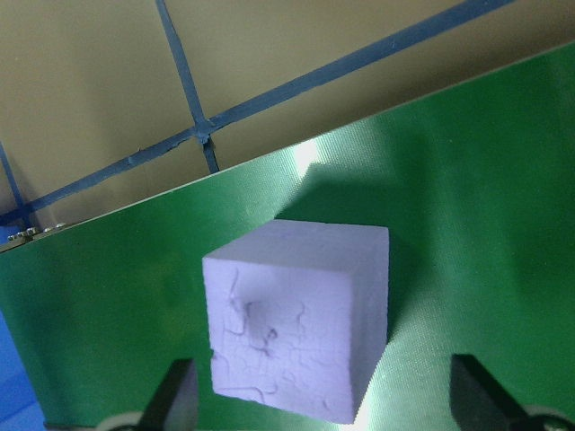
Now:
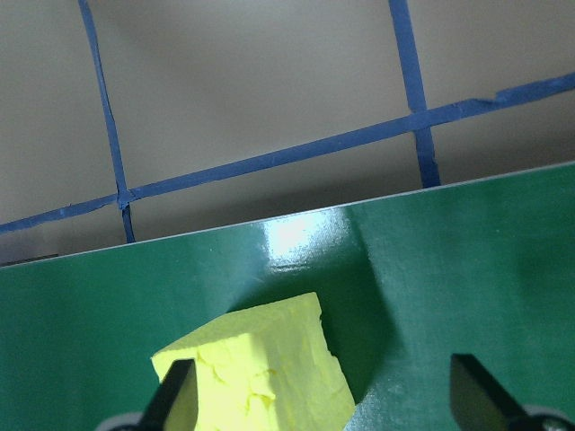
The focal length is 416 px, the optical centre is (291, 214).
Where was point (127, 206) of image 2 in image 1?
[208, 139]
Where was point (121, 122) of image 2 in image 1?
[189, 40]
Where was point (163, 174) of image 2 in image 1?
[248, 92]
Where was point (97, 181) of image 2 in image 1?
[168, 117]
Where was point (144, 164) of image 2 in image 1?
[222, 85]
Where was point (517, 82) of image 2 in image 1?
out of view
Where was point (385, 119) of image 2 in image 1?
out of view
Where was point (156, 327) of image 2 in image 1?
hidden
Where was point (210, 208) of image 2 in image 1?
[312, 122]
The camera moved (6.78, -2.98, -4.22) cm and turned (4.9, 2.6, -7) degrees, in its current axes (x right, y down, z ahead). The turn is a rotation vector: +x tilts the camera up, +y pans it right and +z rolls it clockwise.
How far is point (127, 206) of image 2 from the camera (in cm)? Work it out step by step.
Match in image 1: (208, 139)
Lens distortion: small
With the camera's turn undone = (208, 139) rotated by (-4.9, -2.6, 7) degrees = (197, 164)
Parallax in x = 197 - 127 = 70 px
Pixels from centre = 197 - 291 = -94 px
Depth = (focal length × move right - pixels from centre × move ahead) / parallax = (416 × 6.78 - (-94) × (-4.22)) / 70 = (2820.48 - 396.68) / 70 = 2423.8 / 70 = 34.6 cm
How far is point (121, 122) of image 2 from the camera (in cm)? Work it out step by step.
Match in image 1: (189, 40)
Lens distortion: small
With the camera's turn undone = (189, 40) rotated by (-4.9, -2.6, 7) degrees = (192, 67)
Parallax in x = 192 - 121 = 71 px
Pixels from centre = 192 - 291 = -99 px
Depth = (focal length × move right - pixels from centre × move ahead) / parallax = (416 × 6.78 - (-99) × (-4.22)) / 71 = (2820.48 - 417.78) / 71 = 2402.7 / 71 = 33.8 cm
